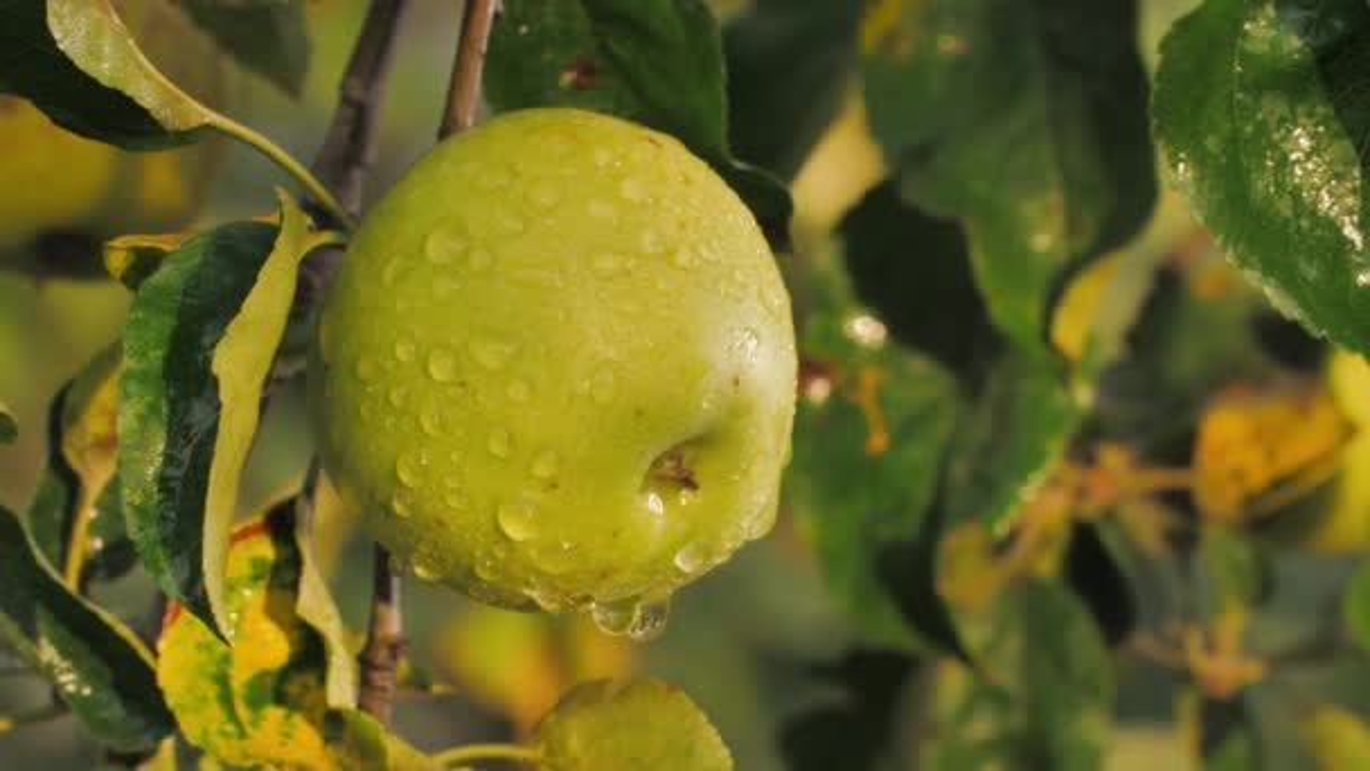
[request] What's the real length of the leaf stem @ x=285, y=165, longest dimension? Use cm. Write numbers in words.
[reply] three centimetres
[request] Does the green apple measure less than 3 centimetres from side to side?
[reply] no
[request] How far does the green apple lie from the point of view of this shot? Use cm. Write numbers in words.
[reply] forty centimetres
